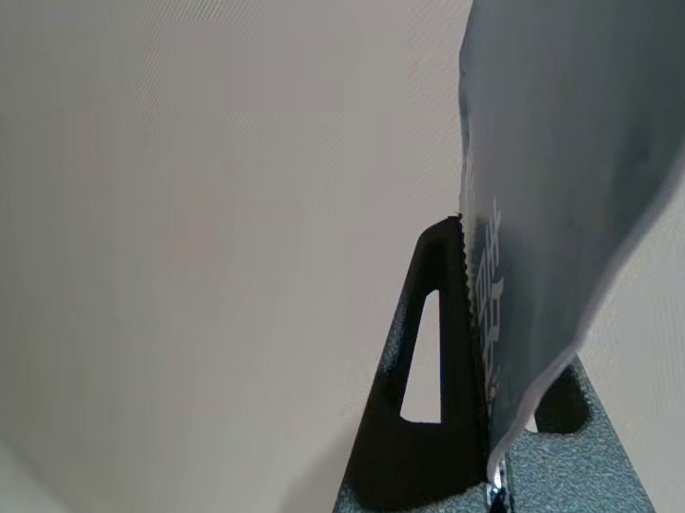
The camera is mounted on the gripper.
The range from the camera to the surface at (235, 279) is 10 in.
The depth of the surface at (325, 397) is 10 in.
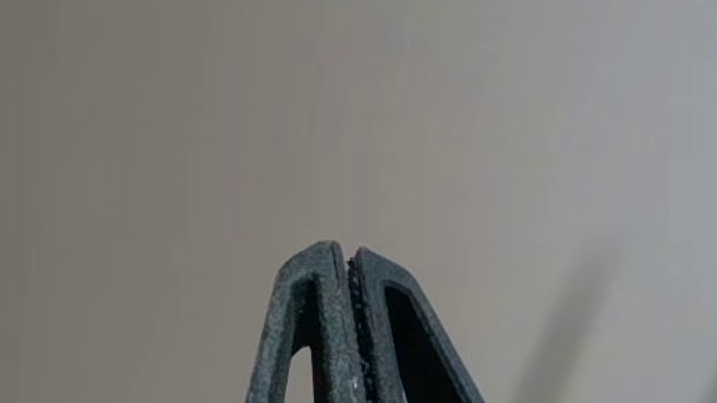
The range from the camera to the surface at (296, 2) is 17 in.
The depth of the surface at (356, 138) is 18 in.
